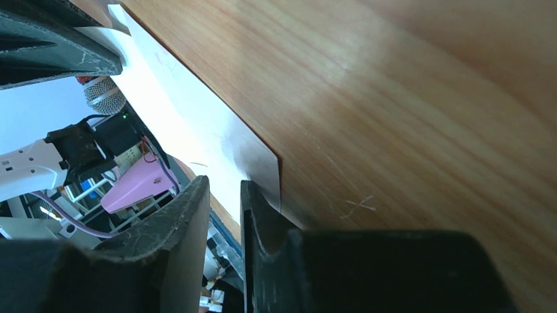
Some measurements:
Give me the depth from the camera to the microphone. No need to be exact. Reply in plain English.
Depth: 40 cm.
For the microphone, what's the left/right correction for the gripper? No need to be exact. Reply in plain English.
For the microphone: 16 cm left.
